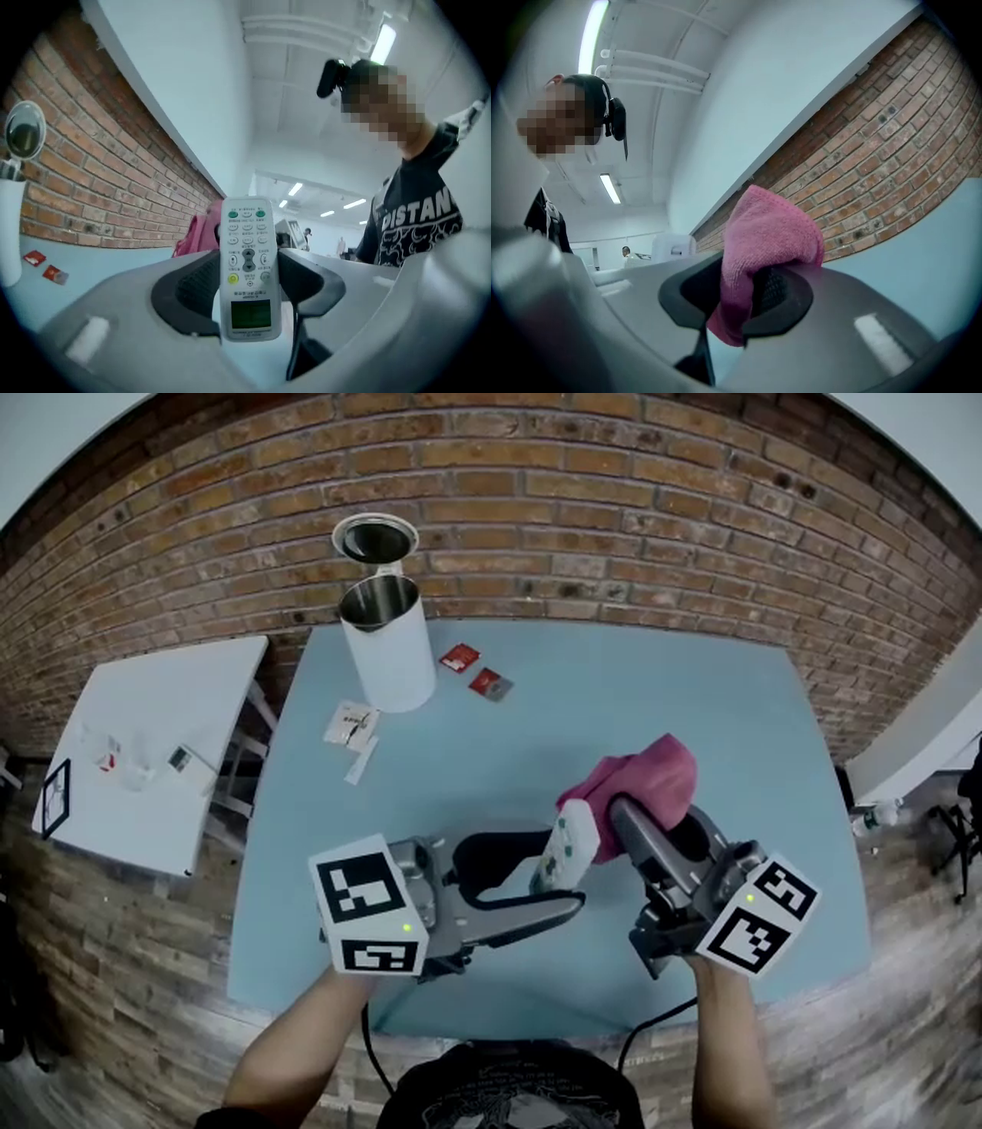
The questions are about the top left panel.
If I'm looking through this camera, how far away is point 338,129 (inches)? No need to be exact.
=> 75 in
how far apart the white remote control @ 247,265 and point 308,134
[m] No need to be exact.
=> 2.89 m
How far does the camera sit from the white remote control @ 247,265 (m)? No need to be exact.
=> 0.08 m
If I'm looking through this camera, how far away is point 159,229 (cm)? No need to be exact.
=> 64 cm
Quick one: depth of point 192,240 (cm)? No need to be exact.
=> 11 cm
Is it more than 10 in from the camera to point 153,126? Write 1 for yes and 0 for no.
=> 1
